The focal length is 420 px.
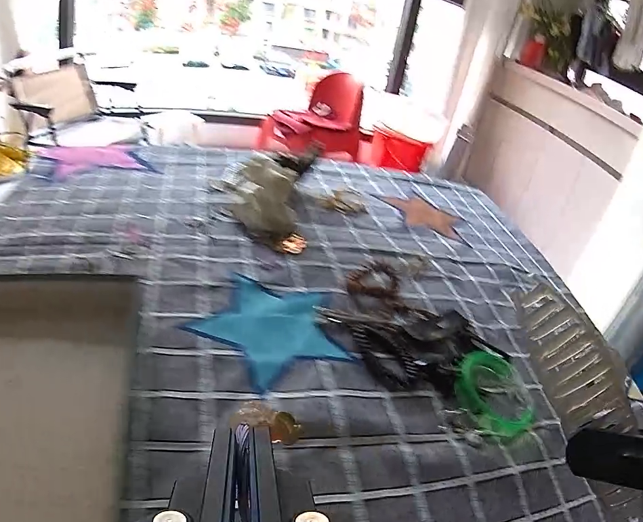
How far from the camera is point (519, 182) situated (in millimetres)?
1875

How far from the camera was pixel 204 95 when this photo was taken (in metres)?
2.10

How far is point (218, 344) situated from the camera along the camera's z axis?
11.81 inches

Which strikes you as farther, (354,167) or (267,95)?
(267,95)

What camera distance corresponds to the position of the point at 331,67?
214.9 cm

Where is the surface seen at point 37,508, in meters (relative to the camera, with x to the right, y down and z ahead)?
(-0.151, 0.131, 0.158)

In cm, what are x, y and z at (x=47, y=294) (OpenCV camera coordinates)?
(-20.6, 1.9, 26.9)

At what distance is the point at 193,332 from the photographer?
0.30 m

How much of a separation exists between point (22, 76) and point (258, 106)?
1256 mm

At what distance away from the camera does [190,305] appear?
0.33 meters

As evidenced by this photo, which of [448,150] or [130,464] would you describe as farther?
[448,150]

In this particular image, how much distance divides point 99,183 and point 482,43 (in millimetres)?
2153

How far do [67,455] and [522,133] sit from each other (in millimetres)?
2168

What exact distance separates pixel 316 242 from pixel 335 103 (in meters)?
1.61

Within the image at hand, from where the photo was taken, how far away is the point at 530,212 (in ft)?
5.90

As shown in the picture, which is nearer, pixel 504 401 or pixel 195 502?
pixel 195 502

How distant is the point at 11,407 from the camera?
0.662ft

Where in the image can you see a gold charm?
[270, 420]
